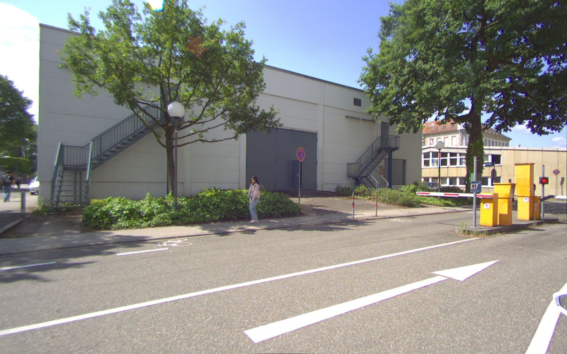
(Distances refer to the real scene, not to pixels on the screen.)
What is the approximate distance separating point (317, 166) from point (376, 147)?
617cm

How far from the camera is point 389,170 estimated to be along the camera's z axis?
24.9m

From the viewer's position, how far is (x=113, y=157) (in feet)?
47.4

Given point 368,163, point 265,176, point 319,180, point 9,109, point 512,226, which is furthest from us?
point 9,109

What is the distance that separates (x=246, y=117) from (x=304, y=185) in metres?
10.4

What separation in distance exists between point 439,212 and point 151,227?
12761mm

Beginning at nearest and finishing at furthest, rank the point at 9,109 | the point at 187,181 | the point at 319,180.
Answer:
the point at 187,181, the point at 319,180, the point at 9,109

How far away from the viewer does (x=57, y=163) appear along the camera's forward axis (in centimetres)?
1188

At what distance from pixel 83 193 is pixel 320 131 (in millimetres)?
15302

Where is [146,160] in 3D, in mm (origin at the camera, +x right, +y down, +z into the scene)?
(-7326, -934, 15287)

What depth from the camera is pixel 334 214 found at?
1210 cm

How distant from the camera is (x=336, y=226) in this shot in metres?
9.61

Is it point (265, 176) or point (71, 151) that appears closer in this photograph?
point (71, 151)

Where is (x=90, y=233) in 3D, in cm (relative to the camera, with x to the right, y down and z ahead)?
(-520, 138, 775)

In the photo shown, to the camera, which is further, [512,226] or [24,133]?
[24,133]

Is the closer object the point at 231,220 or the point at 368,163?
the point at 231,220

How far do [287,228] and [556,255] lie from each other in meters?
6.28

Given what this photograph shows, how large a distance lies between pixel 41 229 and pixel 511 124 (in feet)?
95.3

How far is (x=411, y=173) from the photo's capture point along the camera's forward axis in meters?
27.8

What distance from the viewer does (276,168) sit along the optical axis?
65.2 feet

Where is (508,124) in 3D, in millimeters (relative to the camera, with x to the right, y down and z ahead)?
(17164, -4077, 22427)

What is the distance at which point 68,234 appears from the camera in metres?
7.36

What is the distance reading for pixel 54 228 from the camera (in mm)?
8116
